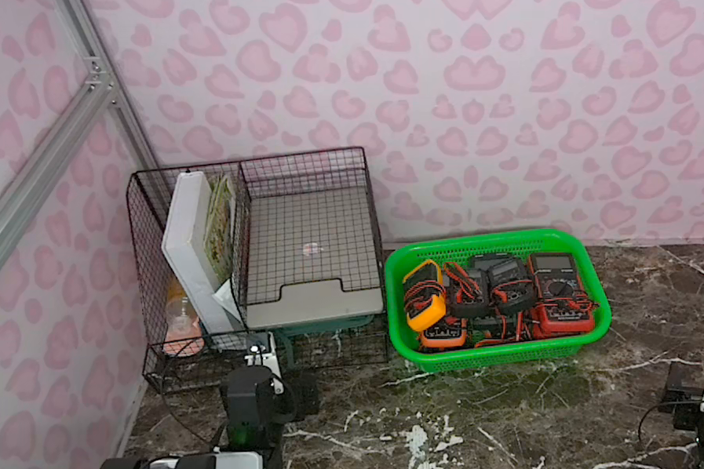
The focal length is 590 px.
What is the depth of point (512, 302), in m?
0.967
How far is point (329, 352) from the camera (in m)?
1.067
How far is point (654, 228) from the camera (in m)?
1.246
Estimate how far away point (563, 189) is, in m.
1.171
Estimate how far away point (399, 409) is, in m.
0.992
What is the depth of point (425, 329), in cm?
97.4
